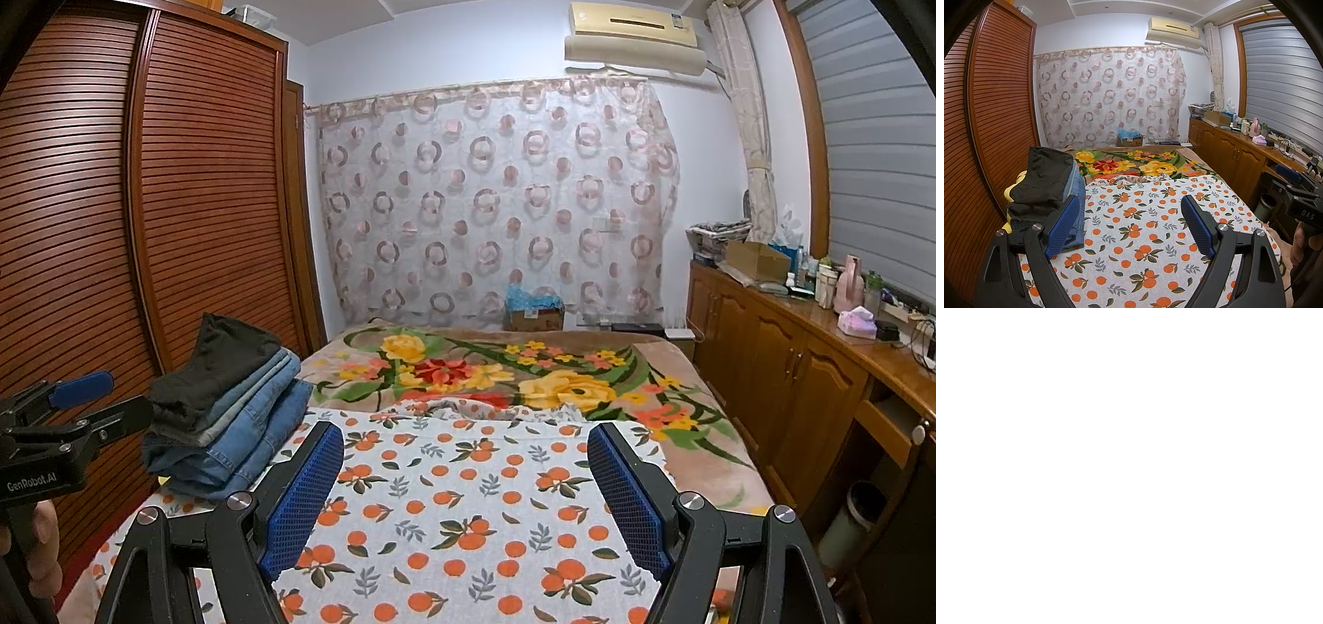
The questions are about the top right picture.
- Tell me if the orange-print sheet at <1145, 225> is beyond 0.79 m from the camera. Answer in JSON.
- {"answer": false}
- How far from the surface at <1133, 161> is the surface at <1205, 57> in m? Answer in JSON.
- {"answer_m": 2.17}
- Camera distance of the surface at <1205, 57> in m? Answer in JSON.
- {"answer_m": 1.75}
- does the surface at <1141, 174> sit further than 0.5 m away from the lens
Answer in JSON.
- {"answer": true}
